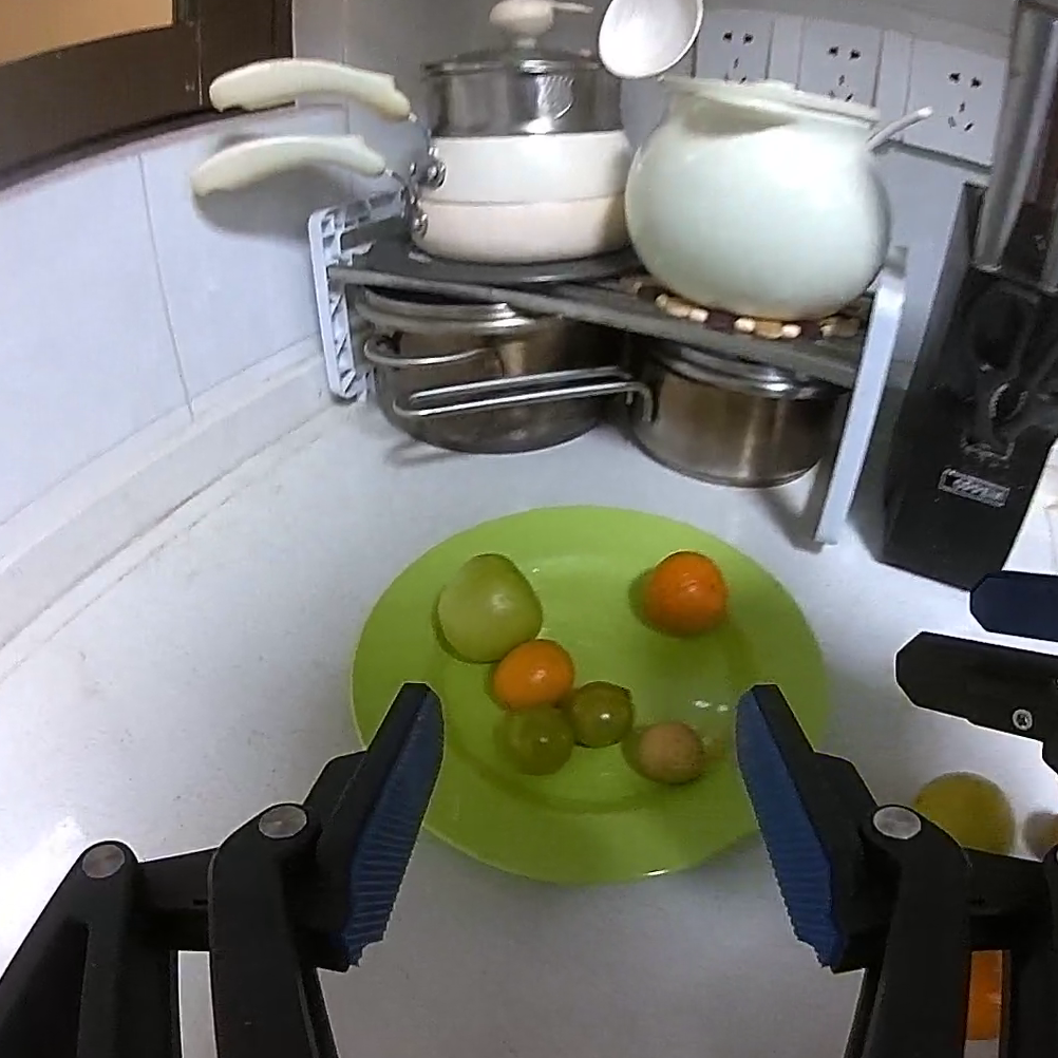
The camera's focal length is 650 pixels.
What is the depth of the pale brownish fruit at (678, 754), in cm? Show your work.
Real size ~ 3.4 cm
Edge pixels: (625, 754), (707, 754)
Apparent size = 707 - 625 = 82 px
Distance = focal length * real size / apparent size = 650 * 3.4 / 82 = 27.0 cm
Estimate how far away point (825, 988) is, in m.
0.19
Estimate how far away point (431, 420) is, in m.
0.45
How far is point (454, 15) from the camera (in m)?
0.38
